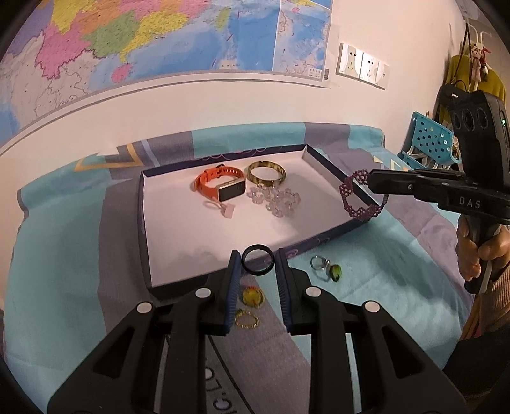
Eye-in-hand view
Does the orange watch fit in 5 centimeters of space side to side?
no
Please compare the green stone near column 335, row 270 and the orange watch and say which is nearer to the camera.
green stone
